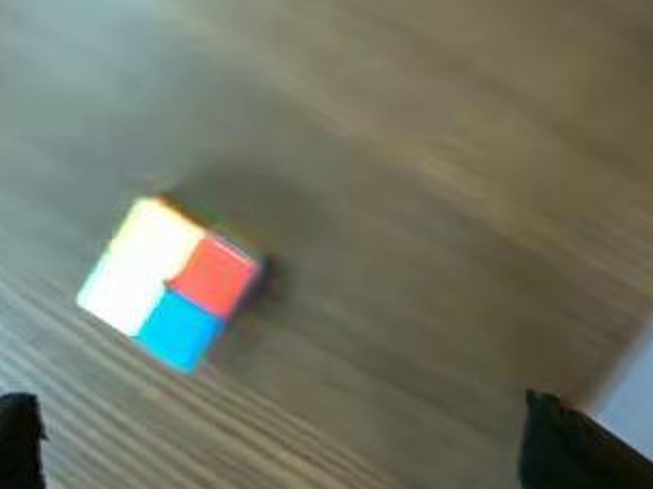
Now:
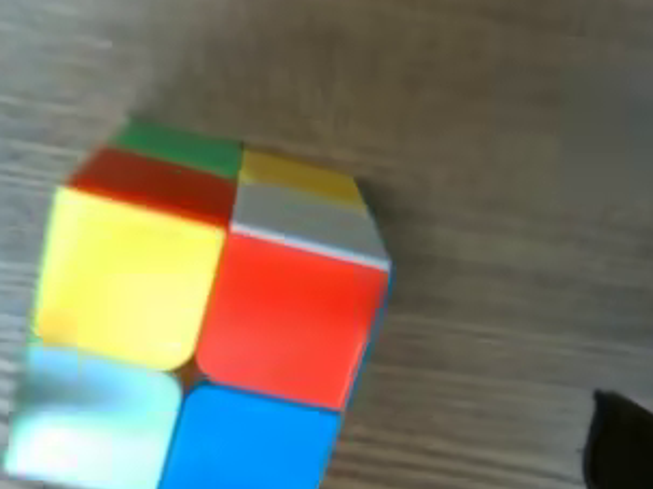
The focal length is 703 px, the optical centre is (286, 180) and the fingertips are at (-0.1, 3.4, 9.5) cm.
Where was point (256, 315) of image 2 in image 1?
[201, 268]
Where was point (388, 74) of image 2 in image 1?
[299, 214]
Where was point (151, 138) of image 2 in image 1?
[182, 198]
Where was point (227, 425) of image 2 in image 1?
[175, 312]
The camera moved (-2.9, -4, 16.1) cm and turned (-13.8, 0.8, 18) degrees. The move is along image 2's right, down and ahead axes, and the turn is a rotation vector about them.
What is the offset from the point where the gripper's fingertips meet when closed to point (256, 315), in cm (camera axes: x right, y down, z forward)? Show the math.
Match in image 1: (201, 268)
Lens distortion: small
With the camera's turn undone = (201, 268) rotated by (13.8, -0.8, -18) degrees = (196, 124)
Parallax in y = 124 - 315 = -191 px
Pixels from centre = 124 - 180 = -56 px
Depth = (focal length · move down - pixels from centre · move ahead) / parallax = (703 · (-4) - (-56) · 16.1) / (-191) = (-2812 - (-901.6)) / (-191) = -1910.4 / (-191) = 10.0 cm
Right of the camera = (x - centre x) · depth / focal length = (256 - 286) · 10.0 / 703 = -0.4 cm
Down from the camera = (y - centre y) · depth / focal length = (315 - 180) · 10.0 / 703 = 1.9 cm
From the fingertips = (right, down, depth) - fingertips = (-0.4, 1.9, 10.0) - (-0.1, 3.4, 9.5) = (-0.3, -1.5, 0.5) cm
Is that point where the fingertips would close? maybe
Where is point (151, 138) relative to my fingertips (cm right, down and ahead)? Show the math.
Match in image 1: (182, 198)
Lens distortion: small
With the camera's turn undone = (182, 198) rotated by (13.8, -0.8, -18) degrees = (154, 63)
Parallax in y = 63 - 138 = -75 px
Pixels from centre = 63 - 180 = -117 px
Depth = (focal length · move down - pixels from centre · move ahead) / parallax = (703 · (-4) - (-117) · 16.1) / (-75) = (-2812 - (-1883.7)) / (-75) = -928.3 / (-75) = 12.4 cm
Right of the camera = (x - centre x) · depth / focal length = (151 - 286) · 12.4 / 703 = -2.4 cm
Down from the camera = (y - centre y) · depth / focal length = (138 - 180) · 12.4 / 703 = -0.7 cm
From the fingertips = (right, down, depth) - fingertips = (-2.4, -0.7, 12.4) - (-0.1, 3.4, 9.5) = (-2.3, -4.1, 2.9) cm
Is that point where the fingertips would close? no
